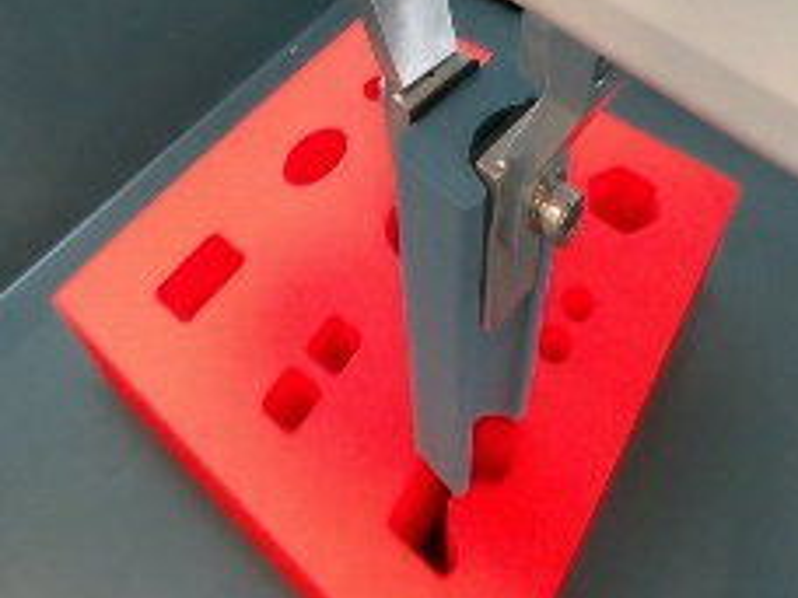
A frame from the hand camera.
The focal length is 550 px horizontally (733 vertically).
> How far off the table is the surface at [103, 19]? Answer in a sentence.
It's 62 millimetres up.
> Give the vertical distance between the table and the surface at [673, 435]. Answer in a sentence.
Its height is 0 millimetres.
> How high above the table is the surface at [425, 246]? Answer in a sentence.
It's 133 millimetres up.
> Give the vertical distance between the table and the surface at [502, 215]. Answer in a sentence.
Its height is 142 millimetres.
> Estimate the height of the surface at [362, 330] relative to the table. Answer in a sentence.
Its height is 49 millimetres.
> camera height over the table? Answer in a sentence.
The camera is at 225 millimetres.
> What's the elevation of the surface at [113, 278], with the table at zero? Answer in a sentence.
Its height is 49 millimetres.
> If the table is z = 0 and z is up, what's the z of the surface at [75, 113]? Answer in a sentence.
Its height is 38 millimetres.
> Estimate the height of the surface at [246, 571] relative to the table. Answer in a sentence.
It's 0 millimetres up.
